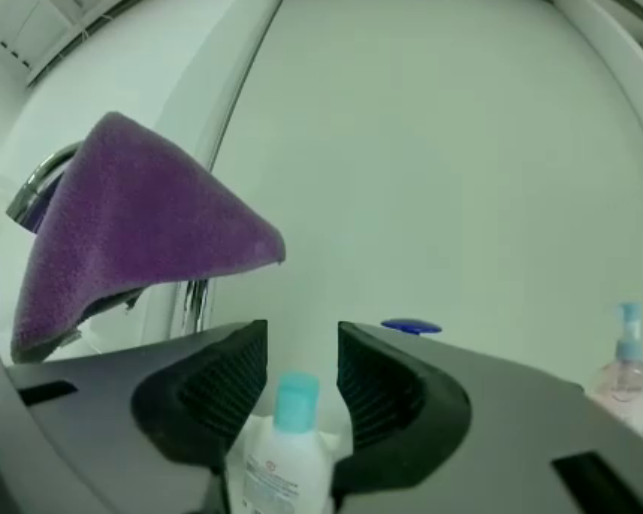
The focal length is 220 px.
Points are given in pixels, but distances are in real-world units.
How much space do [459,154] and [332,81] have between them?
36.5 centimetres

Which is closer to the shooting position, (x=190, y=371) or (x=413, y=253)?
(x=190, y=371)

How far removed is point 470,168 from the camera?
0.407 metres

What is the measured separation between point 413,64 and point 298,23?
1.555 feet

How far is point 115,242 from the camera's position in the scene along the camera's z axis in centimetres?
8.7

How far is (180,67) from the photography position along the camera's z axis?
13.13 inches

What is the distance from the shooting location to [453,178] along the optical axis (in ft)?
1.340

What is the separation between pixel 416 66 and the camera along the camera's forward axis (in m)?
0.459

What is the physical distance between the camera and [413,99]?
1.456 feet

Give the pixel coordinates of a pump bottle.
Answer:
(624, 368)

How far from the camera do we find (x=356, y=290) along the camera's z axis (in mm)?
402

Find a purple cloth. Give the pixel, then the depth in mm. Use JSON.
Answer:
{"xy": [136, 223], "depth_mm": 97}

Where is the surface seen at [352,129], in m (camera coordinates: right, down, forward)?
(0.072, -0.280, 0.450)

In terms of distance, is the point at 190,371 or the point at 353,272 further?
the point at 353,272

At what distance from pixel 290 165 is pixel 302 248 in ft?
0.610

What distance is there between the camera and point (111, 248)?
8.6cm

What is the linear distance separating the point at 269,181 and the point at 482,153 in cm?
47.0

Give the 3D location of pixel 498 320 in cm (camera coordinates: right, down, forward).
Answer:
(32.0, 12.6, 36.3)

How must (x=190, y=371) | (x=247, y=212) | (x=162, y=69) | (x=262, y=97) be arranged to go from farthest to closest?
(x=262, y=97) > (x=162, y=69) > (x=247, y=212) > (x=190, y=371)

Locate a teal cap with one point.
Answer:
(296, 402)
